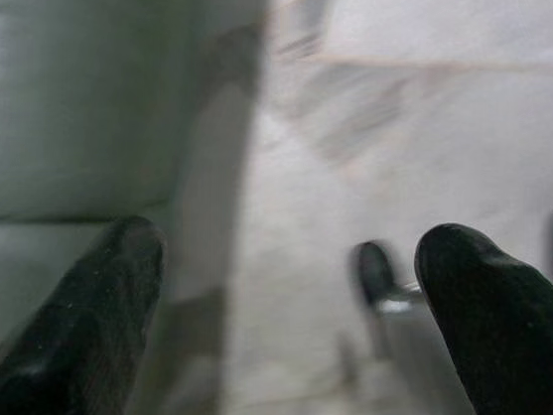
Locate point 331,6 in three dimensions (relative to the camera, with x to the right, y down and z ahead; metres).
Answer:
(0.088, -0.326, 0.661)

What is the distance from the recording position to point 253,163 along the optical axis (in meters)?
0.693

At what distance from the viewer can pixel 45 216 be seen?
31.4 centimetres

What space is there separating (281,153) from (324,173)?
7.9 centimetres

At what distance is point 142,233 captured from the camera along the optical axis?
0.091 m

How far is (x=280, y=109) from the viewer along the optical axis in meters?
0.681

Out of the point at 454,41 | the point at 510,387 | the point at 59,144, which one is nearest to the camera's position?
the point at 510,387

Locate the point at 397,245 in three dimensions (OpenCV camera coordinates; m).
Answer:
(0.193, 0.061, 0.649)

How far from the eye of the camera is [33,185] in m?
0.304

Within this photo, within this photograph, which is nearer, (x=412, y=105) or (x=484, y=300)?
(x=484, y=300)

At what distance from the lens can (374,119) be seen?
25.70 inches

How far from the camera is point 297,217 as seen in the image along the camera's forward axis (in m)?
0.678

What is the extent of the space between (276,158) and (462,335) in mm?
611

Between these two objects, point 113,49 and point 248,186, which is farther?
point 248,186

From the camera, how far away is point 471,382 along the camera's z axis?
8.2 cm

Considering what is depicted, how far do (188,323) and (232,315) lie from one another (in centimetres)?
9.7

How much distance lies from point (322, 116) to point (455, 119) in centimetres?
20.5

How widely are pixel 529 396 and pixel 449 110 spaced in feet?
2.094

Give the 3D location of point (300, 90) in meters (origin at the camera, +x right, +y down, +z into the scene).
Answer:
(0.039, -0.193, 0.673)

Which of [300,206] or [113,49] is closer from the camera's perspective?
[113,49]

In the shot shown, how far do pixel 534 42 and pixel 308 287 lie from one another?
0.510 metres

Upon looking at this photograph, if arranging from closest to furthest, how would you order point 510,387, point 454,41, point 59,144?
point 510,387 → point 59,144 → point 454,41

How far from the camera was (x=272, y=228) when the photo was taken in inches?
27.06
